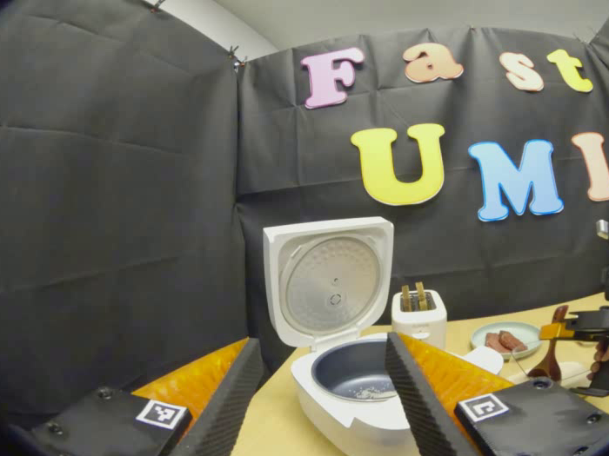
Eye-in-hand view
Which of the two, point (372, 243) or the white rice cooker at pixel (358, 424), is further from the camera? Point (372, 243).
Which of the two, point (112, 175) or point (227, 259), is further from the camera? Point (227, 259).
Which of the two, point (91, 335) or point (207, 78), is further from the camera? Point (207, 78).
